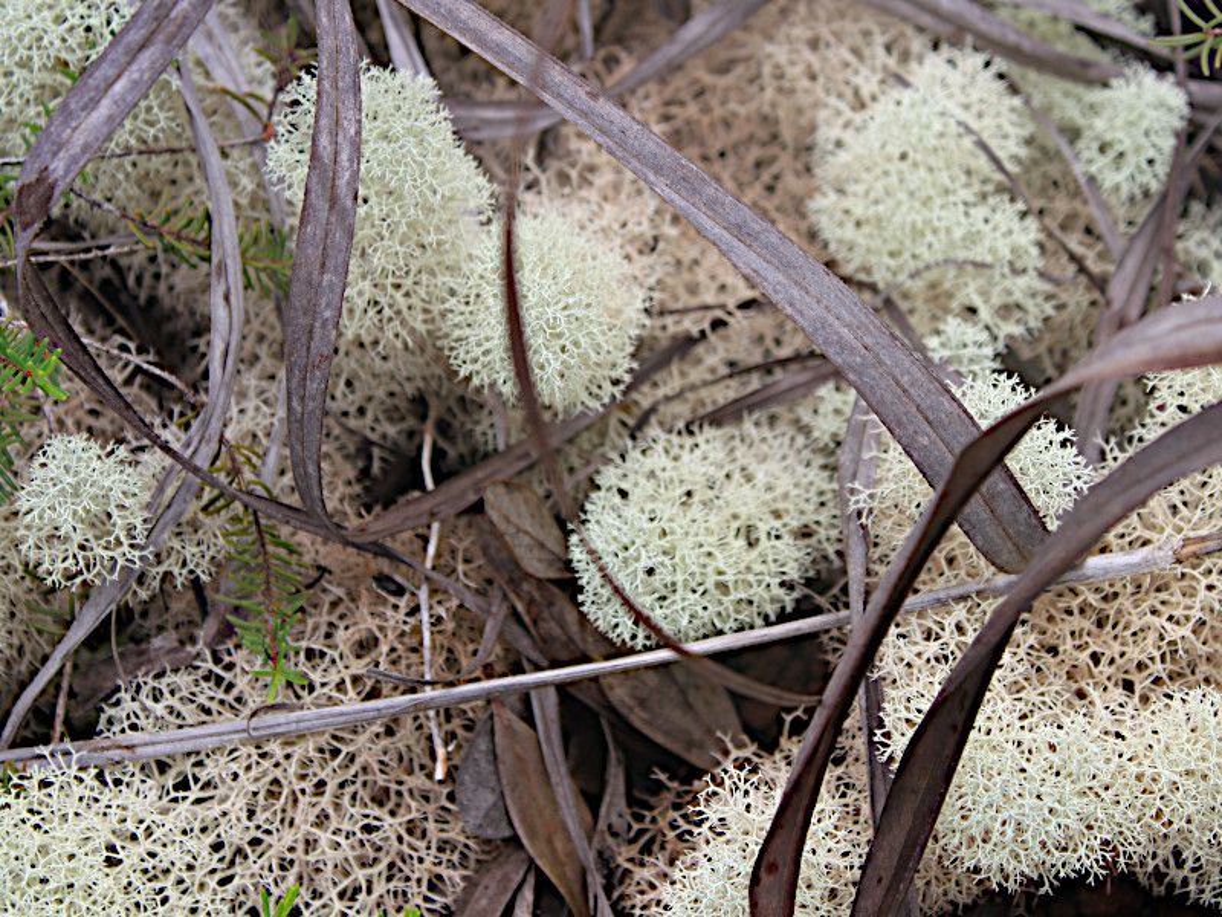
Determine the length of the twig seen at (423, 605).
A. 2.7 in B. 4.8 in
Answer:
A
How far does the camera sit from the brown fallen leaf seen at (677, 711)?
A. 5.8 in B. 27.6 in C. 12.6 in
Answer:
C
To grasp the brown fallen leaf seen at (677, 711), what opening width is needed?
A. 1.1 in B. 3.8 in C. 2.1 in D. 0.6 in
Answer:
D
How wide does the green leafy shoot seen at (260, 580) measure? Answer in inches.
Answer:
0.7 in
